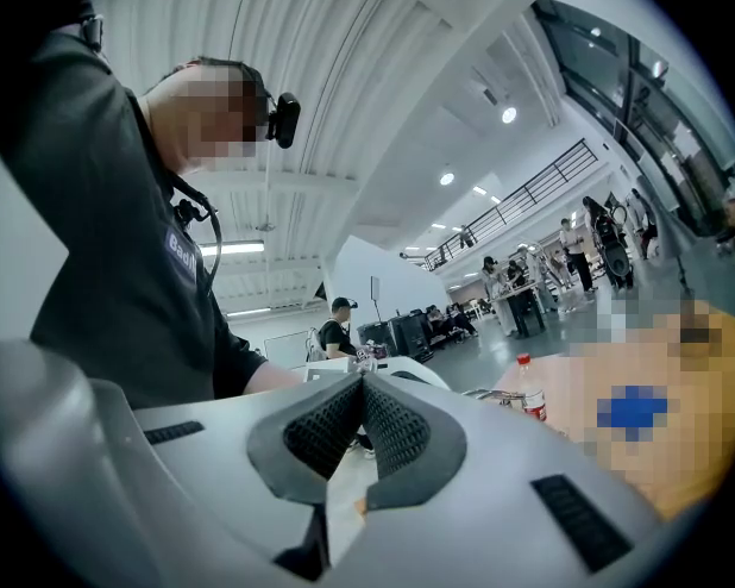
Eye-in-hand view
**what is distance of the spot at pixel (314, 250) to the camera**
Approximately 3.18 m

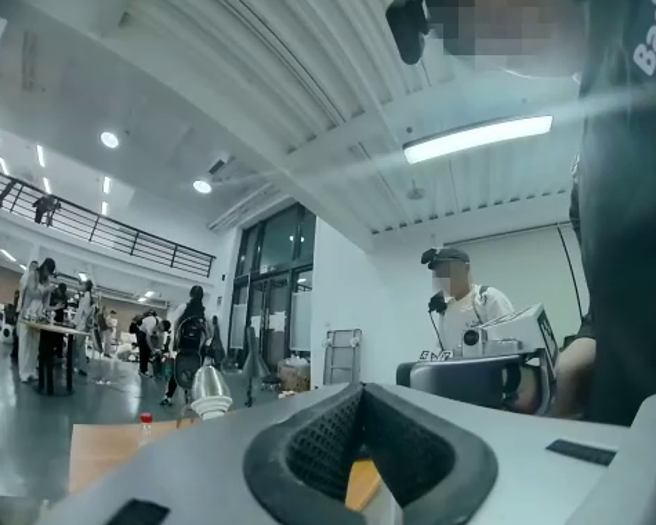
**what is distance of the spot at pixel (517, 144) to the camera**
Approximately 1.45 m

